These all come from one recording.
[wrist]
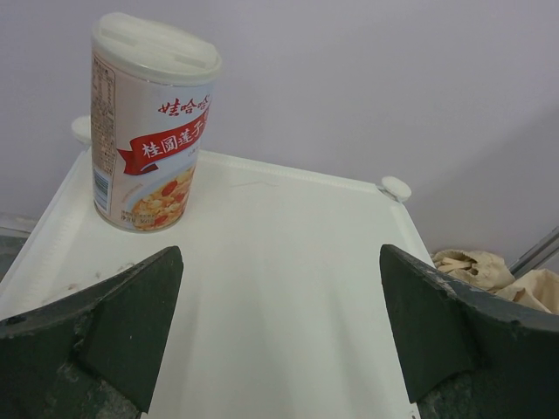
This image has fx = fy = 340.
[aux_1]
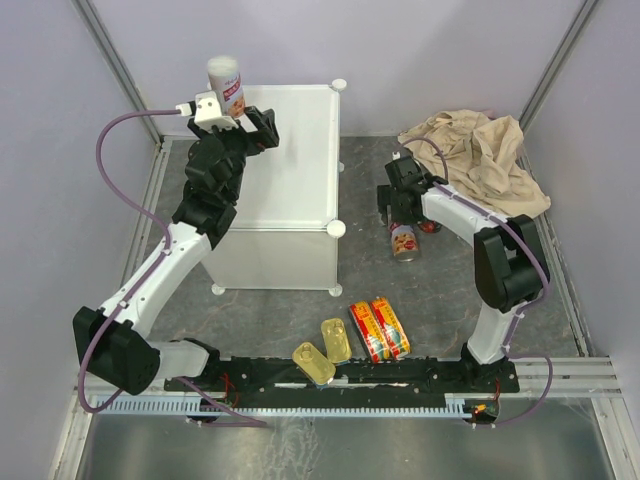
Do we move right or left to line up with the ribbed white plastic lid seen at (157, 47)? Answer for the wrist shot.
Left.
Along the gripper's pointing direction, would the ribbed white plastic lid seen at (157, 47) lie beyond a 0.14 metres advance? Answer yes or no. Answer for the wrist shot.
No.
